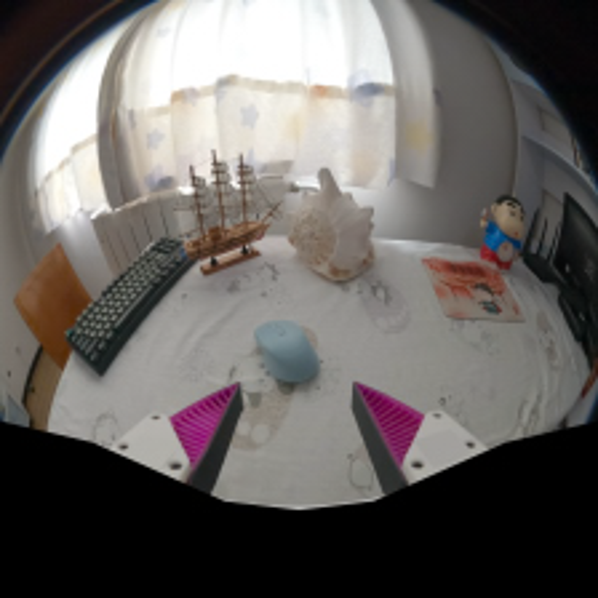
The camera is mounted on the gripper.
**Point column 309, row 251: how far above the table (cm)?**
3.5

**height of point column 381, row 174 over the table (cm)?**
15.4

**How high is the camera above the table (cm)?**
25.8

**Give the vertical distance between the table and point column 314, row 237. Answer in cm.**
6.5

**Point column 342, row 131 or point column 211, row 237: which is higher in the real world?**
point column 342, row 131

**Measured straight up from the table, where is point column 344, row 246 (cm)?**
6.2

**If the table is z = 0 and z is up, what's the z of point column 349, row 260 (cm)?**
3.6

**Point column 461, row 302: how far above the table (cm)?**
0.0

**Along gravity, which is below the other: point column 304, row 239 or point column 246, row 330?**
point column 246, row 330

